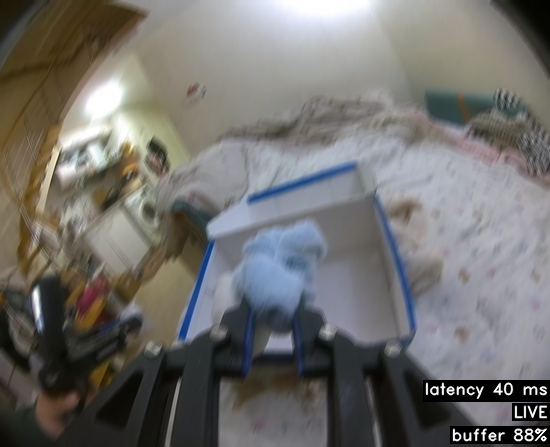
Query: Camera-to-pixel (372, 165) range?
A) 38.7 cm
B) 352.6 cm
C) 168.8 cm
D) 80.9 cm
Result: D) 80.9 cm
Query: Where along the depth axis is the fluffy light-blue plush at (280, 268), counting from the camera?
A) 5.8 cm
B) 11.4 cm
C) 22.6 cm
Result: B) 11.4 cm
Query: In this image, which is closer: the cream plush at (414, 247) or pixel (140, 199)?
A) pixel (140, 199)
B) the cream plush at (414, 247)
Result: B) the cream plush at (414, 247)
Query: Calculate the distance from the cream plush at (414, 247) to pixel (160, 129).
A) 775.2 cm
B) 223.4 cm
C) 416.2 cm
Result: C) 416.2 cm
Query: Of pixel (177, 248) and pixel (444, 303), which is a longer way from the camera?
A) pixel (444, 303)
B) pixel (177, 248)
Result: B) pixel (177, 248)
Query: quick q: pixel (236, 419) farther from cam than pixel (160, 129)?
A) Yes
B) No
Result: B) No
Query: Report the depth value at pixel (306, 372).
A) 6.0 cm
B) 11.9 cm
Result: A) 6.0 cm
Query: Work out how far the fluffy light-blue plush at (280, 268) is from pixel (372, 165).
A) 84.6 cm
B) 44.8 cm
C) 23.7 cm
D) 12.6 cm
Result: A) 84.6 cm
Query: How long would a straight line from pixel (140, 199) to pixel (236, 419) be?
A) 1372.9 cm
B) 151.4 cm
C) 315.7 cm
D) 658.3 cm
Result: C) 315.7 cm
